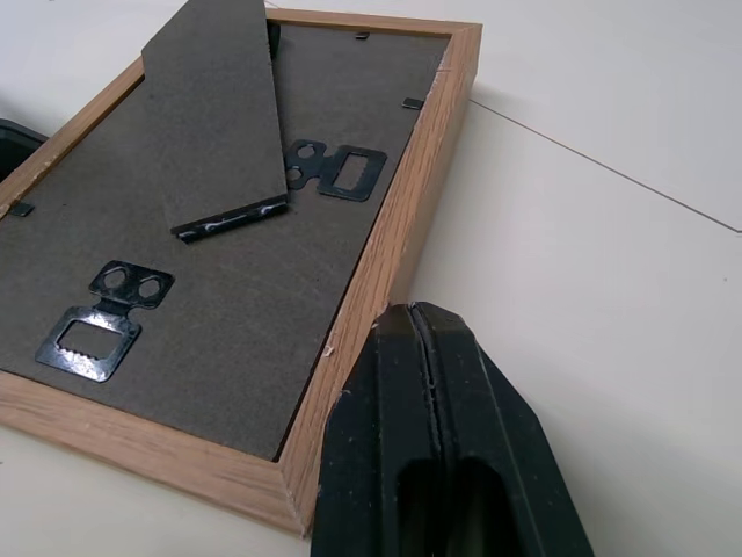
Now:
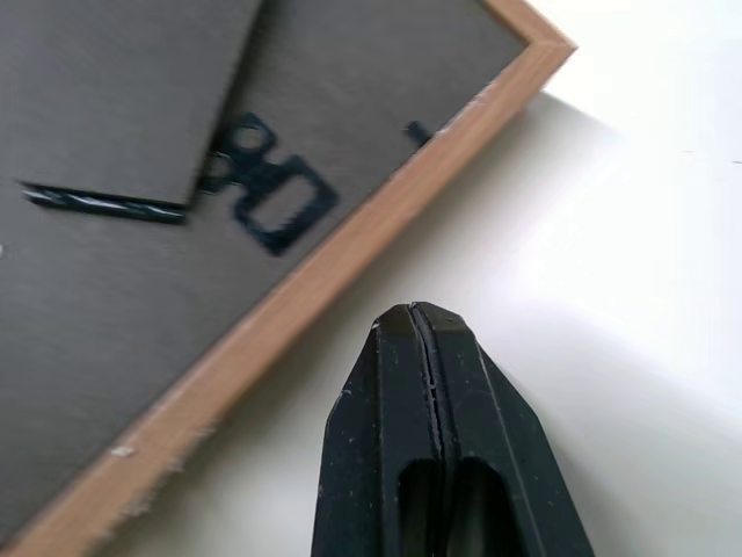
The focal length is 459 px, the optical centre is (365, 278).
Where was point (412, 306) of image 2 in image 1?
on the gripper
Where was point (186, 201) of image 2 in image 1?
moved
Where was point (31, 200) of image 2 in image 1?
moved
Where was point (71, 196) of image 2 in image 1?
moved
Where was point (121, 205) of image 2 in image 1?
moved
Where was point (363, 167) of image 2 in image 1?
moved
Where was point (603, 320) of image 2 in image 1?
out of view
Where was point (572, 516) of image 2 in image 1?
on the gripper
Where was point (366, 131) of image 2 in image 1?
moved
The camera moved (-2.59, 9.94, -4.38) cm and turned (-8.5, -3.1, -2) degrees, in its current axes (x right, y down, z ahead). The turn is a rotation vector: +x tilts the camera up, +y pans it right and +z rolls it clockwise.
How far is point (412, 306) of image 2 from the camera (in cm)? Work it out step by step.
In image 1: it moves with the camera, so can't triangulate
Estimated depth ≈ 9.2 cm
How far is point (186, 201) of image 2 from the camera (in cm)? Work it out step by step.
In image 1: it moved, so can't triangulate
Estimated depth ≈ 9.8 cm
